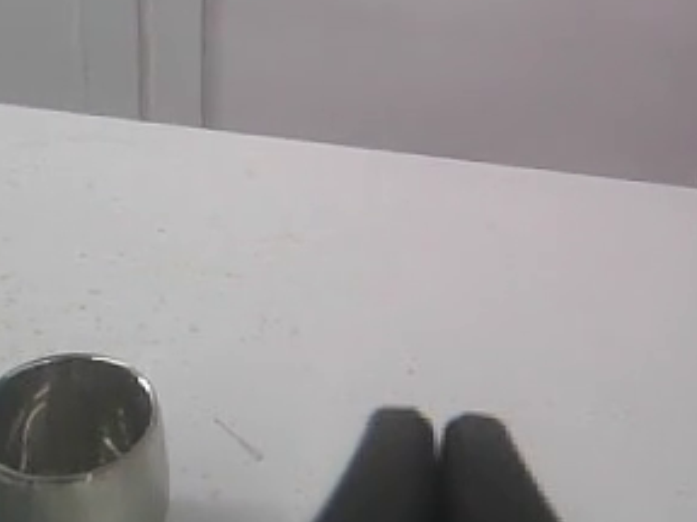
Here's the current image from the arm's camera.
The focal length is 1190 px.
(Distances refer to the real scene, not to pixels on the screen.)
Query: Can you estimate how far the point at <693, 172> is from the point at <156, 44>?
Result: 53.3 cm
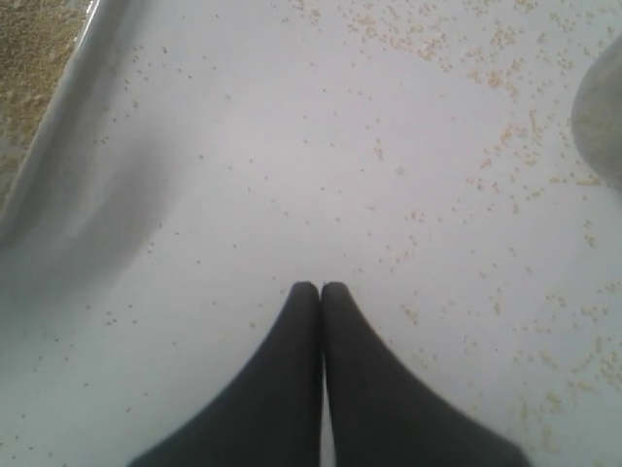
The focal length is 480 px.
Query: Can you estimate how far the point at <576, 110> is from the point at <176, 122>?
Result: 20.7 cm
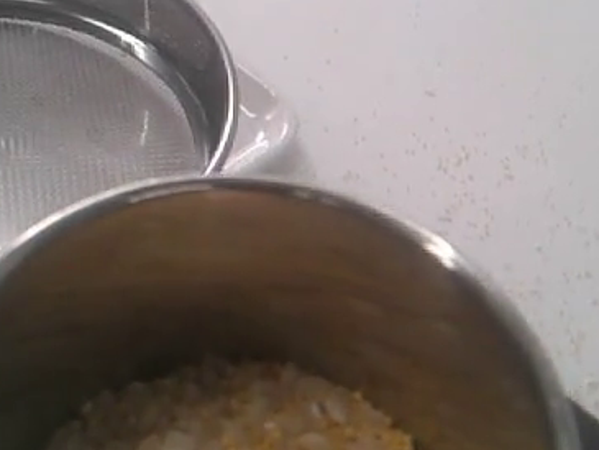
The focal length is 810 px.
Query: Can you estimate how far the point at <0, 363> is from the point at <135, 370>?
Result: 2.7 cm
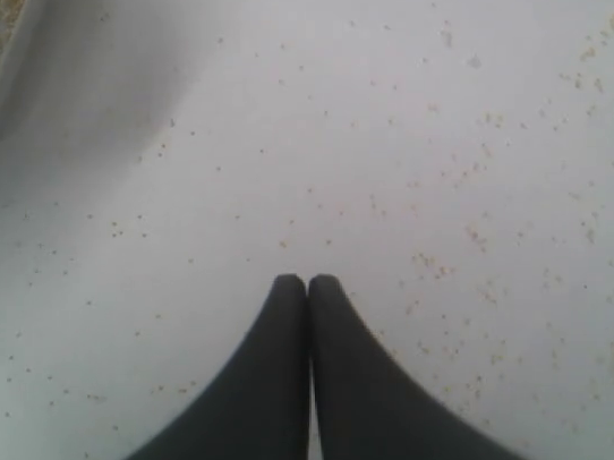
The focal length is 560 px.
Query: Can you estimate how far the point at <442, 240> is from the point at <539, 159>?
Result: 5.0 cm
